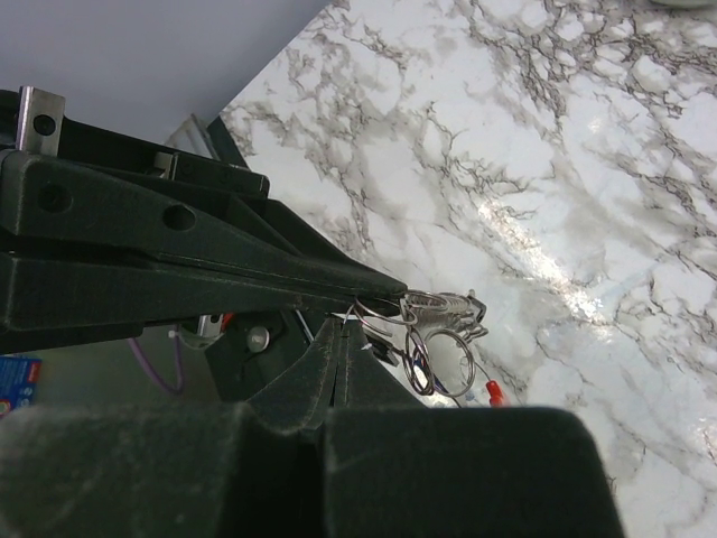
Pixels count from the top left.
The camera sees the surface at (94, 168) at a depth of 13.4 cm.
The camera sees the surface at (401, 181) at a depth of 46.5 cm.
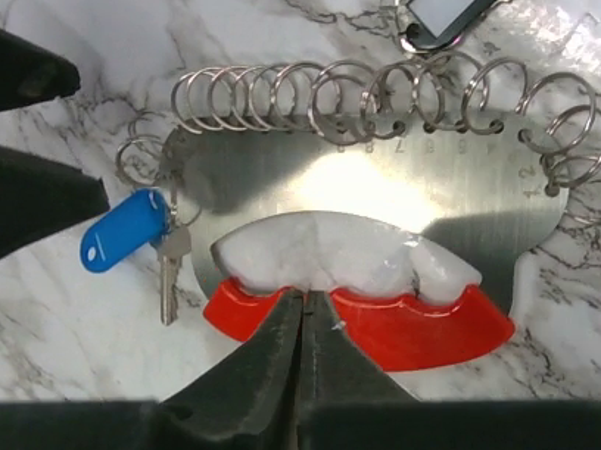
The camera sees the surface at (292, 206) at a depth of 21.0 cm.
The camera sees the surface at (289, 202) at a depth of 21.1 cm.
